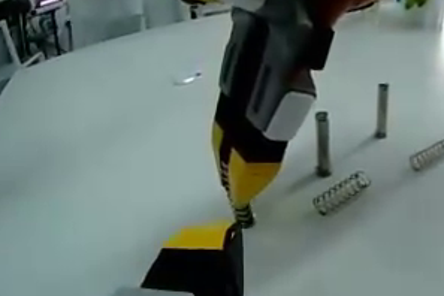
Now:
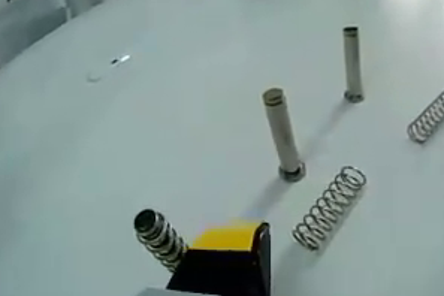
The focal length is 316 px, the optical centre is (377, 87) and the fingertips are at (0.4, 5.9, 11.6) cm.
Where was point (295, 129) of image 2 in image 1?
[331, 143]
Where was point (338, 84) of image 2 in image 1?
[371, 124]
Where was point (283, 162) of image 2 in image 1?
[319, 163]
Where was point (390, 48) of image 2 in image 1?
[433, 106]
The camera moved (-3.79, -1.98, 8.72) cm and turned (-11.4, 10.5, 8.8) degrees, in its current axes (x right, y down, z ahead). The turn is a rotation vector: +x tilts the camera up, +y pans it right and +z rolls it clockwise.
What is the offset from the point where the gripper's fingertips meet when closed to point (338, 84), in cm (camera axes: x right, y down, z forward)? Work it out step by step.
In image 1: (371, 124)
Lens distortion: small
Corrected for the turn = (371, 124) rotated by (11.4, -10.5, -8.8) degrees = (313, 66)
Parallax in x = 313 - 338 = -25 px
Pixels from centre = 313 - 377 = -64 px
Depth = (focal length * move right - pixels from centre * move ahead) / parallax = (316 * (-3.79) - (-64) * 8.72) / (-25) = (-1197.64 - (-558.08)) / (-25) = -639.56 / (-25) = 25.6 cm
Right of the camera = (x - centre x) * depth / focal length = (338 - 377) * 25.6 / 316 = -3.2 cm
Down from the camera = (y - centre y) * depth / focal length = (84 - 87) * 25.6 / 316 = -0.2 cm
From the fingertips = (right, down, depth) - fingertips = (-3.2, -0.2, 25.6) - (0.4, 5.9, 11.6) = (-3.6, -6.1, 14.0) cm
Between the fingers? no
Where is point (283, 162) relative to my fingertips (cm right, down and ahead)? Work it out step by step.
In image 1: (319, 163)
Lens distortion: small
Corrected for the turn = (319, 163) rotated by (11.4, -10.5, -8.8) degrees = (267, 113)
Parallax in y = 113 - 162 = -49 px
Pixels from centre = 113 - 87 = 26 px
Depth = (focal length * move down - pixels from centre * move ahead) / parallax = (316 * (-1.98) - 26 * 8.72) / (-49) = (-625.68 - 226.72) / (-49) = -852.4 / (-49) = 17.4 cm
Right of the camera: about -5.5 cm
Down from the camera: about 4.3 cm
From the fingertips = (right, down, depth) - fingertips = (-5.5, 4.3, 17.4) - (0.4, 5.9, 11.6) = (-5.9, -1.6, 5.8) cm
Between the fingers? no
